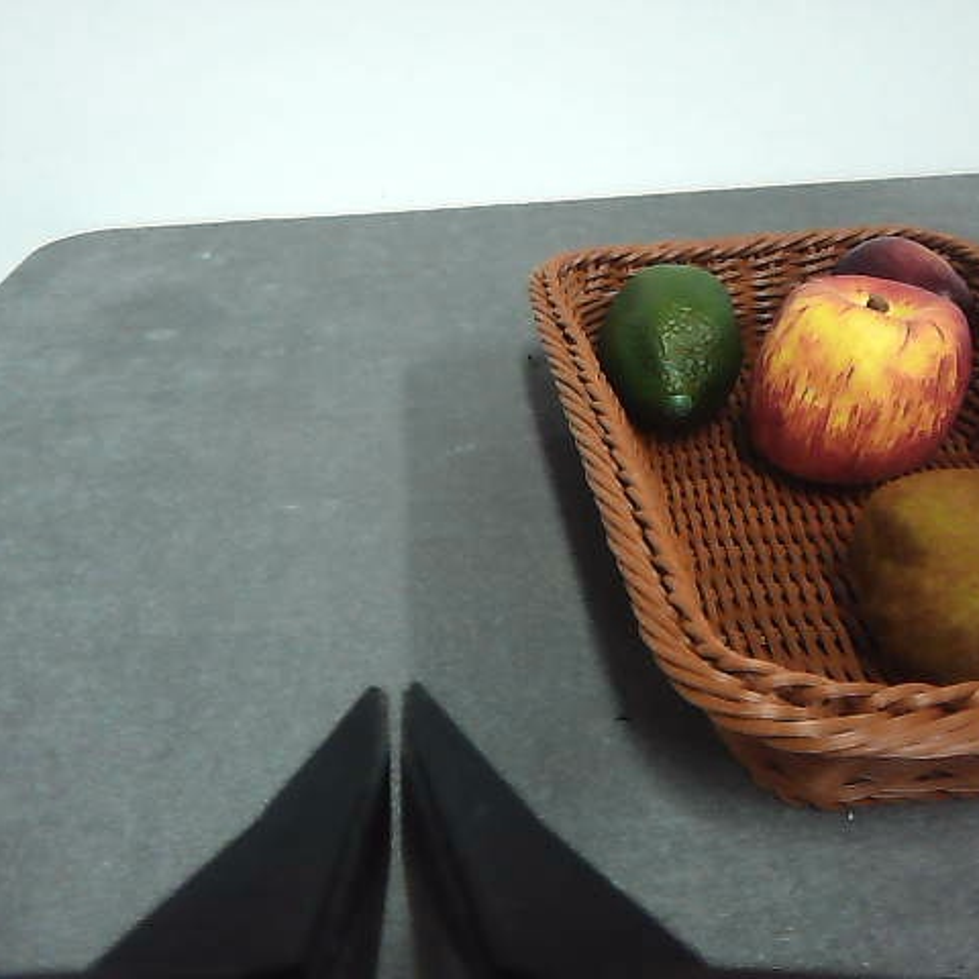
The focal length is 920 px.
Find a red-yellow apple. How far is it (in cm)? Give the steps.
Location: (863, 362)
Endpoints: (828, 483), (890, 280)
Apparent size = √((890 - 828)² + (483 - 280)²) = 212 px
Real size ≈ 7.5 cm
Depth = focal length · real size / apparent size = 920 · 7.5 / 212 = 32.5 cm
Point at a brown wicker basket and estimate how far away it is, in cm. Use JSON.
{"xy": [729, 549], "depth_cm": 31.7}
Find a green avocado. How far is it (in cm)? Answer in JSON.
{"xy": [670, 345], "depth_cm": 35.5}
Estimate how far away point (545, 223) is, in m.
0.660
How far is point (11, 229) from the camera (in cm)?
70.0
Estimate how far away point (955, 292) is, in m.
0.356
